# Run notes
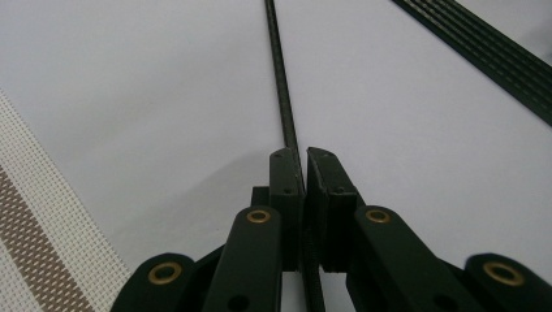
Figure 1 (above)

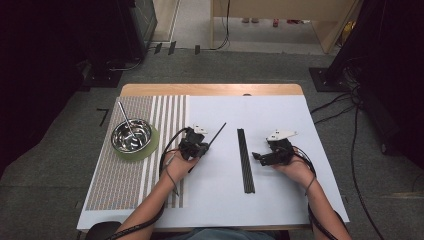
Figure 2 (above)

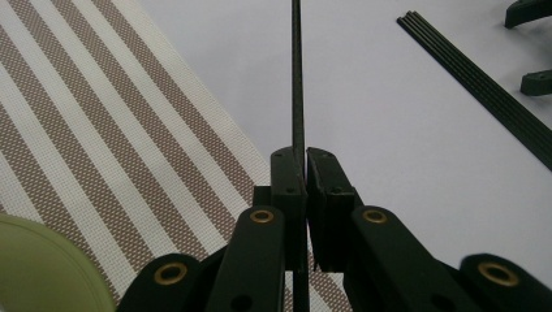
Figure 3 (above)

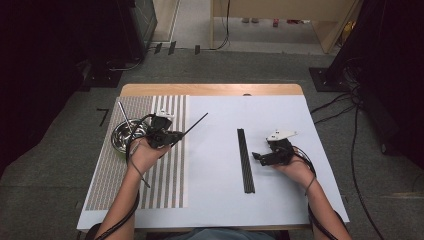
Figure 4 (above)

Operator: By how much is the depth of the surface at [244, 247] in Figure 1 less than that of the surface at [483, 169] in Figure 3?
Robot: 14.6 cm.
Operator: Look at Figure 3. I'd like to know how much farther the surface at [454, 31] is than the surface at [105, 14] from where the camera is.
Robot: 6.2 cm.
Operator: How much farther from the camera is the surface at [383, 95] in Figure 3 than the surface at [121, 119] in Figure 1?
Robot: 9.9 cm.
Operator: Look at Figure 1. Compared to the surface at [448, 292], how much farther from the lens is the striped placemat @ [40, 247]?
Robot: 4.9 cm.
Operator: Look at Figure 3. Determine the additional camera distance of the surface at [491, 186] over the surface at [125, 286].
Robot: 6.2 cm.
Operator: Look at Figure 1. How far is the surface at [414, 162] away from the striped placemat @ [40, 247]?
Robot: 14.6 cm.
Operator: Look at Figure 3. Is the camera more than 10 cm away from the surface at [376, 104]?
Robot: Yes.
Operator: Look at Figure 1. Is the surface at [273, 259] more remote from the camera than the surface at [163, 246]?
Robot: No.
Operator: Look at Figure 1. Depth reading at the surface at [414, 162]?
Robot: 12.0 cm.
